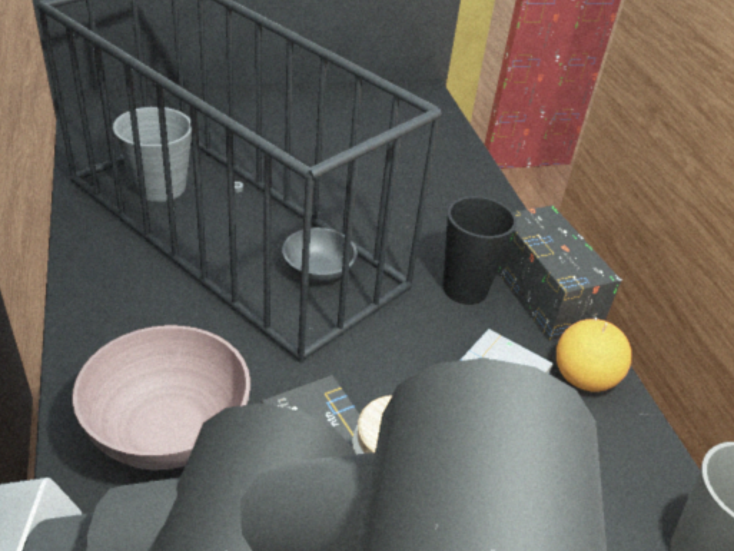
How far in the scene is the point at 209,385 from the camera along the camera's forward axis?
70.1 centimetres

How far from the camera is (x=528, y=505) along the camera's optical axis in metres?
0.249

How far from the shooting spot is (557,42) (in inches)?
80.53

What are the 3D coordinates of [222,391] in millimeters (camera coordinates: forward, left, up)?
(693, 128, -103)

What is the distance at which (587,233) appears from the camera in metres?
1.426

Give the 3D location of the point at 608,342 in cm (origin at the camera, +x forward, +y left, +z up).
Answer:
(72.1, -22.6, -6.3)

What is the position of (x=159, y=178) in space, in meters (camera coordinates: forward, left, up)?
(0.902, 0.238, 0.111)

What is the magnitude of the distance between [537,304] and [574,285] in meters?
0.056

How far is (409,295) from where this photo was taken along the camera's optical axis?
84.1 cm

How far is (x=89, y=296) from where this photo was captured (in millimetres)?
796

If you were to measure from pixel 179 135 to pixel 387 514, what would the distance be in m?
0.753

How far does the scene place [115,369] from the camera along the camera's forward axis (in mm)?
682

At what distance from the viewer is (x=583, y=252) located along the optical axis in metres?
0.813

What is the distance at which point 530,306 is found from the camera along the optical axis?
829 millimetres
